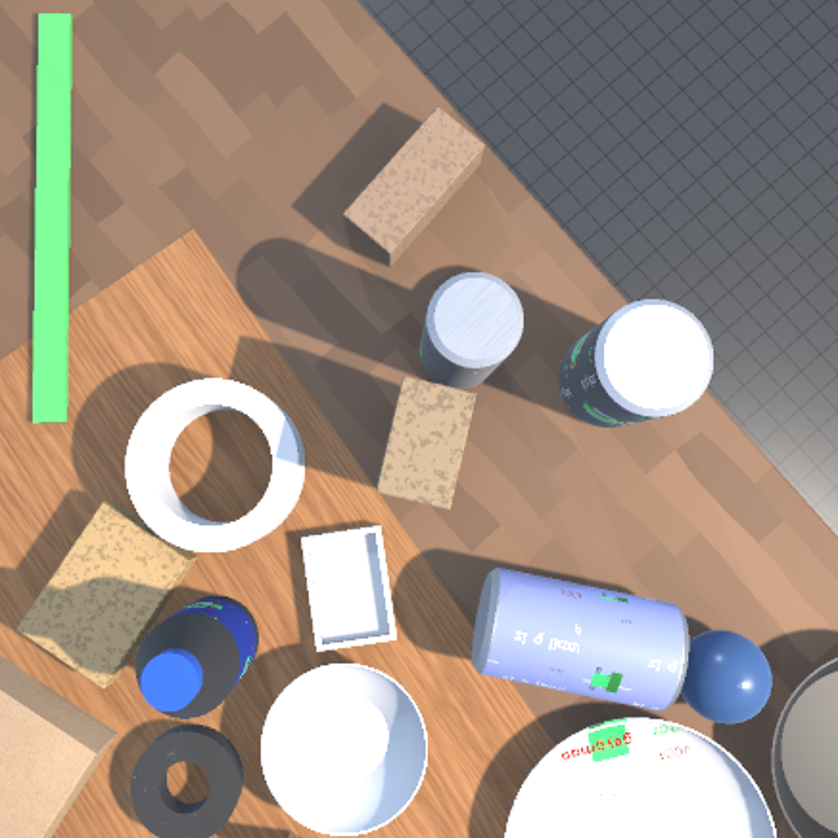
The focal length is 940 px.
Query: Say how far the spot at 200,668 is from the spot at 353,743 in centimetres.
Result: 15.6 cm.
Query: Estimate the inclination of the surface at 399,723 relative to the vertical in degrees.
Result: 48°.
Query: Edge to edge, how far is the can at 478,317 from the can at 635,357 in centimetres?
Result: 4.3 cm.
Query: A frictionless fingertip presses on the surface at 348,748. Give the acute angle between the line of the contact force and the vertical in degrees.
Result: 0°.
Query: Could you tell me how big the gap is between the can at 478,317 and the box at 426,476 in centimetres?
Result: 1.1 cm.
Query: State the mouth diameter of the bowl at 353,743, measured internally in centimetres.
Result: 10.2 cm.
